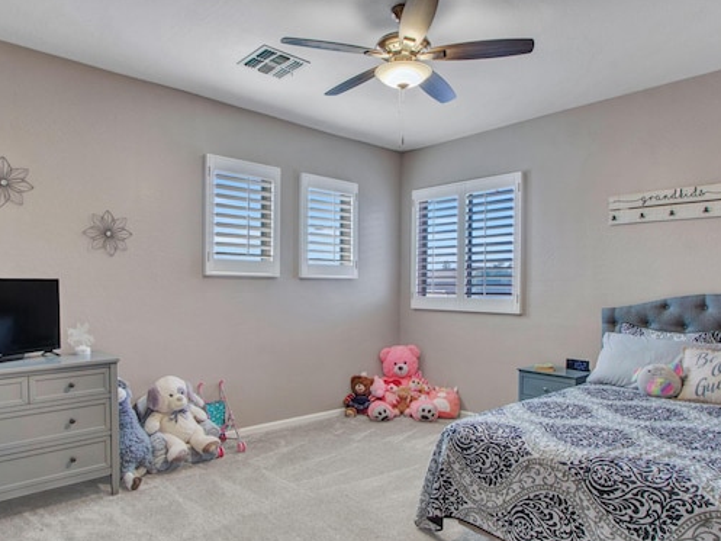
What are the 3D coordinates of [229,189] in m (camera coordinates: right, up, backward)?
(-1.06, 0.65, -4.25)

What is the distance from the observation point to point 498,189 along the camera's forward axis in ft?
15.7

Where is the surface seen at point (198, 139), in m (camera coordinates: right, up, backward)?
(-1.26, 1.01, -4.09)

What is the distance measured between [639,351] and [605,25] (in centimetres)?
204

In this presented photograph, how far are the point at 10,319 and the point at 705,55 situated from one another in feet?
14.7

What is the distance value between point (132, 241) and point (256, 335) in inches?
50.0

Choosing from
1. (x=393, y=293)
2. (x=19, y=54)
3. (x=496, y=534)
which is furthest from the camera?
(x=393, y=293)

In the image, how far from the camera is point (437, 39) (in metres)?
3.16

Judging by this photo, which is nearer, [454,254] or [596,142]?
[596,142]

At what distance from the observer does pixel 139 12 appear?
2.86 m

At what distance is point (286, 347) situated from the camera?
4636 millimetres

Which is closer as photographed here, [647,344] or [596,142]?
[647,344]

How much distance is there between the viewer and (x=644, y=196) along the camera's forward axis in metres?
3.87

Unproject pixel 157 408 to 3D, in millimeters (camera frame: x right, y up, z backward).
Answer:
(-1404, -954, -3593)

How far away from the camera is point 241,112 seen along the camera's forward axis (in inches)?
172

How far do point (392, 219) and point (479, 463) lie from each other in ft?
11.5

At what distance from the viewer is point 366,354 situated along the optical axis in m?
5.32

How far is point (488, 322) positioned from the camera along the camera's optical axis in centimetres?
485

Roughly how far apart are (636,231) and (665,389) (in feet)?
4.35

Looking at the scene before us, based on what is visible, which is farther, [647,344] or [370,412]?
[370,412]

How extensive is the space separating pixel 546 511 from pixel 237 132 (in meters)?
3.52

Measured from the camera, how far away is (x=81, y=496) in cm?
305

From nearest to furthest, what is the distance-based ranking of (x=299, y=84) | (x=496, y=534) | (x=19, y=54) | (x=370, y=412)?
1. (x=496, y=534)
2. (x=19, y=54)
3. (x=299, y=84)
4. (x=370, y=412)
